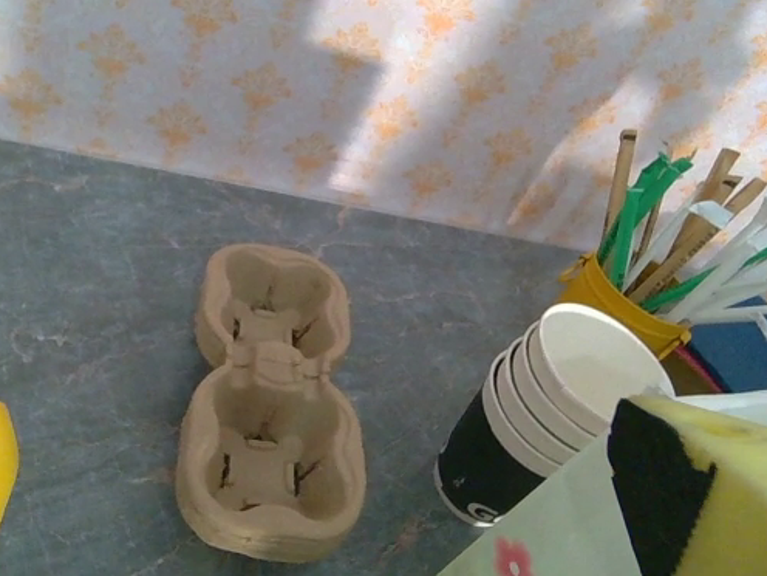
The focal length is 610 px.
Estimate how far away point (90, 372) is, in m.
0.420
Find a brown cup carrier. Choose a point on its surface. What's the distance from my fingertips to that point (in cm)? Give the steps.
Where the fingertips would meet: pixel (307, 431), depth ~ 9.4 cm
Brown cup carrier: pixel (271, 468), depth ~ 37.9 cm
Ahead = object depth - fingertip depth = 37.9 - 9.4 = 28.5 cm
Right of the fingertips ~ -1.9 cm
Down from the fingertips ~ 12.9 cm
Total distance = sqrt(ahead**2 + right**2 + down**2) = sqrt(28.5**2 + (-1.9)**2 + 12.9**2) = 31.3 cm
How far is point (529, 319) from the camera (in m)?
0.618
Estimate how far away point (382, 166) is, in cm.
67.7
